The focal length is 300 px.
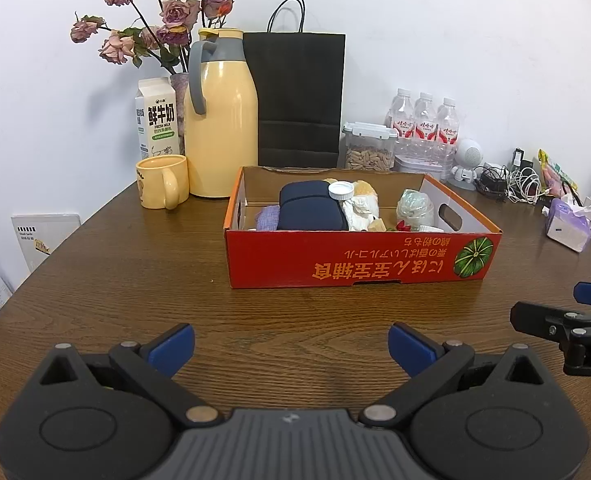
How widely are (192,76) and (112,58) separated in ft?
0.677

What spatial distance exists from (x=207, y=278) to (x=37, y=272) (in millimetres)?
264

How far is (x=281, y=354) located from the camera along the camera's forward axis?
0.243 metres

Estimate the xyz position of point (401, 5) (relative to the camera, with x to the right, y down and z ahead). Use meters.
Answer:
(0.263, -0.583, 0.551)

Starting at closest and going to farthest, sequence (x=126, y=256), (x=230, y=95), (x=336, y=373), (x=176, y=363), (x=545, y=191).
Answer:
(x=176, y=363) < (x=336, y=373) < (x=126, y=256) < (x=230, y=95) < (x=545, y=191)

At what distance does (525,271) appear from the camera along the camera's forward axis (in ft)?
1.210

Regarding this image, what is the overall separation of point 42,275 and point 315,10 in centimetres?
76.1

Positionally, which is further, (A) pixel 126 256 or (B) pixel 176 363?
(A) pixel 126 256

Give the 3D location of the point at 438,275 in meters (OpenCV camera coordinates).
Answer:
(0.170, 0.042, 0.333)

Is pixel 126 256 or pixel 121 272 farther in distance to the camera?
pixel 126 256

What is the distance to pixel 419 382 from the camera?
71mm

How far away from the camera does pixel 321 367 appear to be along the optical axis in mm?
232

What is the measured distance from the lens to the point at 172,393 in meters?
0.065

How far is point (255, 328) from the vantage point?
0.269 metres

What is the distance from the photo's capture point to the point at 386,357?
241 mm

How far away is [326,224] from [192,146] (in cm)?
32.8

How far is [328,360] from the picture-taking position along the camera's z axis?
0.786 ft

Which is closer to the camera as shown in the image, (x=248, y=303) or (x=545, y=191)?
(x=248, y=303)

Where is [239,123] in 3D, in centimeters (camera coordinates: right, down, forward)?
(-9.7, -20.3, 49.5)

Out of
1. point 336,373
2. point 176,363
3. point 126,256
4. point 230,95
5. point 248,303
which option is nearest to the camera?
point 176,363

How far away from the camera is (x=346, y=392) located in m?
0.210

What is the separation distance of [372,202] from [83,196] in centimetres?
88.2

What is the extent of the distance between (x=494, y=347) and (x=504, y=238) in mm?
307
